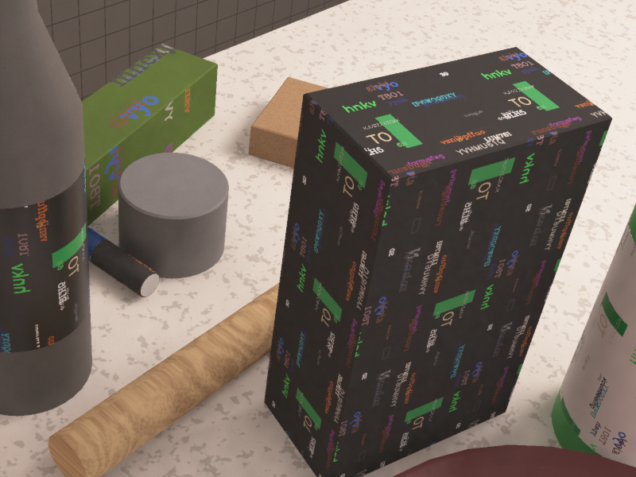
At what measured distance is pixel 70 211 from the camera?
381 mm

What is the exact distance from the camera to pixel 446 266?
36.3 cm

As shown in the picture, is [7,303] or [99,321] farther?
[99,321]

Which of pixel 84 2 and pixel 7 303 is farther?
pixel 84 2

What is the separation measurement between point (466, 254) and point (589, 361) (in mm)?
98

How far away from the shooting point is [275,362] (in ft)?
1.41

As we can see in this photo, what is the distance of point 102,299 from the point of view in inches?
19.41

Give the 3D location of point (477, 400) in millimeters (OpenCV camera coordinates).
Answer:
(71, 72, 443)

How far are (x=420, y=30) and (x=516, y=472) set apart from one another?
42.1 centimetres

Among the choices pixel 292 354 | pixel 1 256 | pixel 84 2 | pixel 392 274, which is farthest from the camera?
pixel 84 2

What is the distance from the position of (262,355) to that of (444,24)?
394 mm

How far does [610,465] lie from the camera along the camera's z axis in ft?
1.40

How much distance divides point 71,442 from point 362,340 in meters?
0.13

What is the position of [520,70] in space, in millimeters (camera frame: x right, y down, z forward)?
(77, -64, 380)

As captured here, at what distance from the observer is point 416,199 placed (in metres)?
0.33

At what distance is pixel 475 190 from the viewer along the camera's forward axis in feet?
1.13

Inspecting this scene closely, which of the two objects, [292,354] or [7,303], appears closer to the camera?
[7,303]

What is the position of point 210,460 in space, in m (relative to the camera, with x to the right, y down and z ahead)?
(-0.046, 0.095, 0.426)

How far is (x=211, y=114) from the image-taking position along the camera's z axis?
24.61 inches

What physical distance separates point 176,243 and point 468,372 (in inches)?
6.37

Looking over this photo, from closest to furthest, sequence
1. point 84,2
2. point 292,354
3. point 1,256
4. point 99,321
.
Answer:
point 1,256, point 292,354, point 99,321, point 84,2

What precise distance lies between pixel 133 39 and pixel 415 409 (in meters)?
0.74

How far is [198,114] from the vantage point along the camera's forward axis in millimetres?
607
